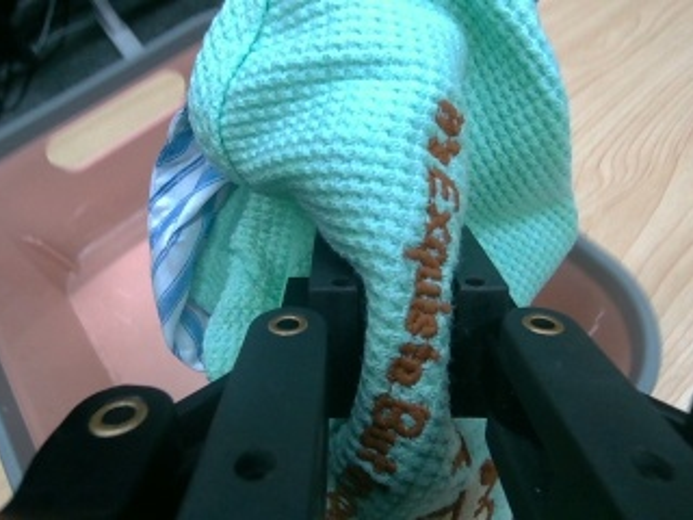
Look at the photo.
Input: How far off is pixel (x=131, y=40) from whoever took this picture? Round it. Reply in plain English.
Output: In this image, the depth of pixel (x=131, y=40) is roughly 131 cm.
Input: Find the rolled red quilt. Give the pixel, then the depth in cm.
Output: I can't tell, because I don't see any rolled red quilt.
